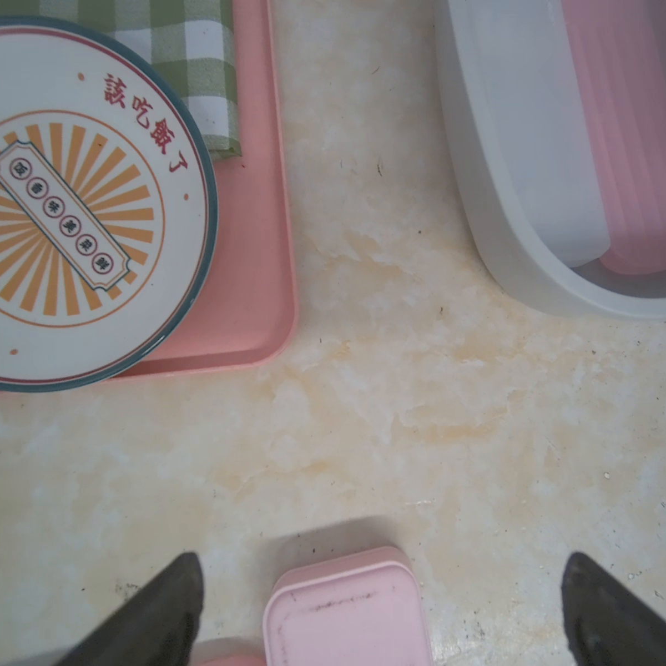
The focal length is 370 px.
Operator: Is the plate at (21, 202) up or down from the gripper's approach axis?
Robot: Up
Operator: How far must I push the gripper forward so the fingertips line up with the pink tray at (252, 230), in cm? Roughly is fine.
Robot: 20 centimeters
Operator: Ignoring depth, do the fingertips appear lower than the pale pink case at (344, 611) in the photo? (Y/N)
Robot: N
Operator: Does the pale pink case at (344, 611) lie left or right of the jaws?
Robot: Left
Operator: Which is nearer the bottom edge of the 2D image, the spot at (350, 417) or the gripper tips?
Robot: The gripper tips
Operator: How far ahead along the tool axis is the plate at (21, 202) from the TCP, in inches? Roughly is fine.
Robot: 7 inches
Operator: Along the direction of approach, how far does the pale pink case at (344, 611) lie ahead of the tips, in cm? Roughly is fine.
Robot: 6 centimeters
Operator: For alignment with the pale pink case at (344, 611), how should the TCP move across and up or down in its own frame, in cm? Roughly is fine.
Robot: 1 centimeter to the left / 13 centimeters down
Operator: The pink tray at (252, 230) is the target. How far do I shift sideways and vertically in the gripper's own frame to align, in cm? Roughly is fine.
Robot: 8 centimeters to the left; 4 centimeters up
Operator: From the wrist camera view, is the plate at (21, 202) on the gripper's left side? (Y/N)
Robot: Y
